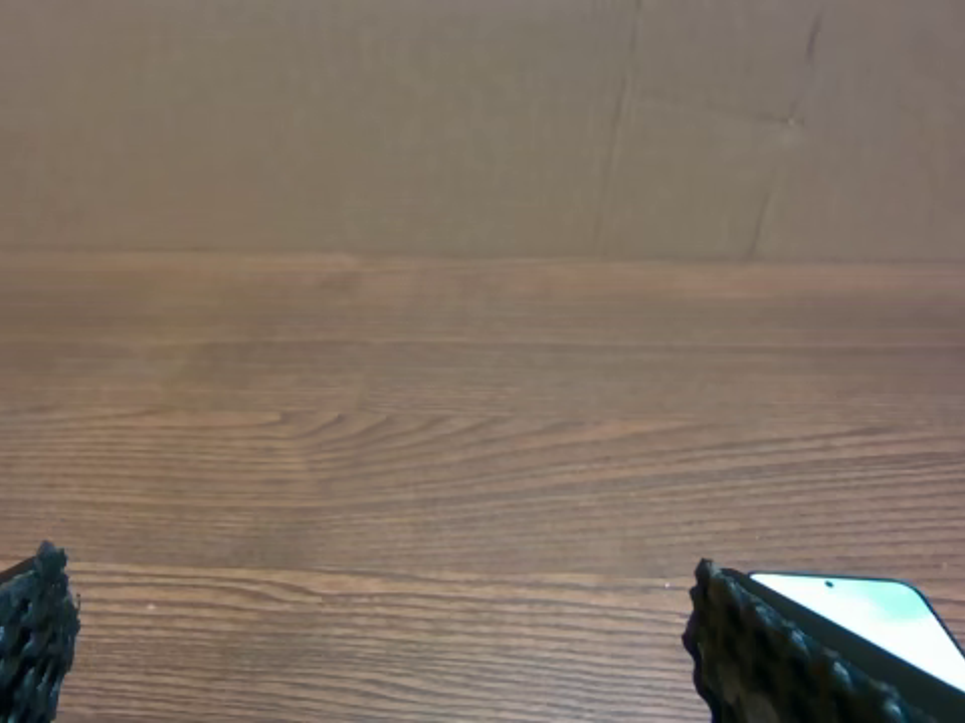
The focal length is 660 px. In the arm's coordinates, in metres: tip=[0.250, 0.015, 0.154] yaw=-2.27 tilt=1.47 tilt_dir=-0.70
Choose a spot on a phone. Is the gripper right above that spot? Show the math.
Phone: at (879, 609)
Spot straight below the gripper: below the image
Offset right in the image ≈ 0.211 m
Offset up in the image ≈ 0.116 m
Image right, in the arm's axes = (cos(yaw), sin(yaw)) = (cos(-2.27), sin(-2.27)) = (-0.644, -0.765)
Image up, in the arm's axes = (-sin(yaw), cos(yaw)) = (0.765, -0.644)
Move = offset right * image right + offset up * image up = 0.211 * (-0.644, -0.765) + 0.116 * (0.765, -0.644) = (-0.047, -0.236) m
Goal = tip + move = (0.250, 0.015) + (-0.047, -0.236) = (0.203, -0.221) m
Length of the move = sqrt((-0.047)^2 + (-0.236)^2) = 0.241 m
Lined up (within 0.02 m)? 0.241 >= 0.02, so no
